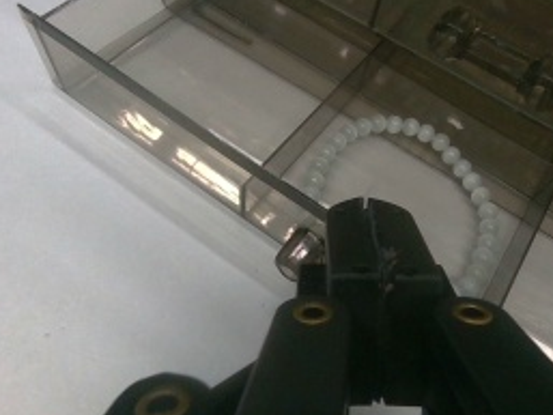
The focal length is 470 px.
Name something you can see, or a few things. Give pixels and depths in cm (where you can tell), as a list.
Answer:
- pulled-out bottom drawer [186,95]: 16.4 cm
- white bead bracelet [401,168]
- clear bar handle [495,56]

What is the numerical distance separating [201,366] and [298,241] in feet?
0.140

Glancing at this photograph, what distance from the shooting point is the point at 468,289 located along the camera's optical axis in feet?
0.428

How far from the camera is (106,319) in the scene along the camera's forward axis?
0.403 ft

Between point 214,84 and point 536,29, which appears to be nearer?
point 536,29

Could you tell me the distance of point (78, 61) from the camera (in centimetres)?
15.1

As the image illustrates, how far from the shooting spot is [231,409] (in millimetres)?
64

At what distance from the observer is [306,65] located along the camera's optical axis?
6.87 inches

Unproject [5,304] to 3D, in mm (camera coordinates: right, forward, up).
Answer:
(-67, 122, -24)

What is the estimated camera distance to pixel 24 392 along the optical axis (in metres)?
0.112

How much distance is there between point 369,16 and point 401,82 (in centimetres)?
4.7

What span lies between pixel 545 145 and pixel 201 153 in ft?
0.404

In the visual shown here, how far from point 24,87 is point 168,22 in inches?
2.19

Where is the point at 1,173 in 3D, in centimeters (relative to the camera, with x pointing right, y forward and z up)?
(-7.9, 14.2, 1.0)

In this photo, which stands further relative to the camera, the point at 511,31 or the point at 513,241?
the point at 513,241

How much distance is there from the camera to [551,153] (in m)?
0.162

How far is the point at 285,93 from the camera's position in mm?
169
